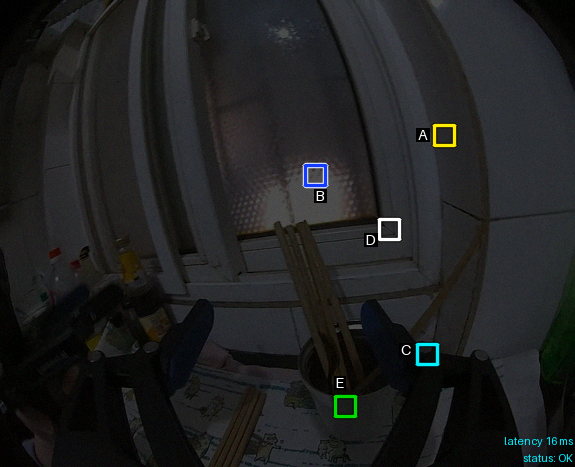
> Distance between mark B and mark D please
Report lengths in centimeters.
13.9 centimeters.
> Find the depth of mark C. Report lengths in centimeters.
6.4 centimeters.
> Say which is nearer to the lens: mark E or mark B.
Mark E.
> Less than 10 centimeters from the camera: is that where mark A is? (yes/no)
No.
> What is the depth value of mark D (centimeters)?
30.1 centimeters.
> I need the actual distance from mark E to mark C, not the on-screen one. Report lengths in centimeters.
9.5 centimeters.
